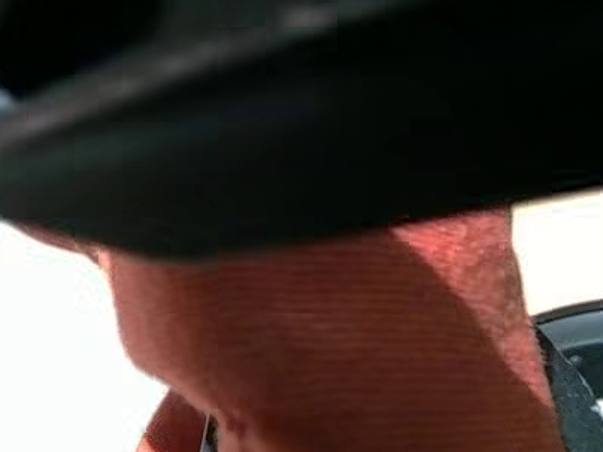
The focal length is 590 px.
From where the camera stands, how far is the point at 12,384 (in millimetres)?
1533

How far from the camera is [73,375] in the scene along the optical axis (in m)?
1.597

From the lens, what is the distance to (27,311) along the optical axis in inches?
60.49

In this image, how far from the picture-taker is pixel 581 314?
0.375m

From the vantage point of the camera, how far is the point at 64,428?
159.6 cm

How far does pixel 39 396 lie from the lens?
1.563 meters

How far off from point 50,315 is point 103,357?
7.34 inches

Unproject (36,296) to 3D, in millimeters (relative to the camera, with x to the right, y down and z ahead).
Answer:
(-693, 183, 1545)

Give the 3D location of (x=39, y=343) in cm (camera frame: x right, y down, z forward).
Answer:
(-68.8, 31.0, 155.5)

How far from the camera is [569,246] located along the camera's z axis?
0.544 m

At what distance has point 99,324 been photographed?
1.619 m

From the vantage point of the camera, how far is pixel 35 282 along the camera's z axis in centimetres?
154.0

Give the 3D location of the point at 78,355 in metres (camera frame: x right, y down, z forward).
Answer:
(-0.602, 0.350, 1.600)
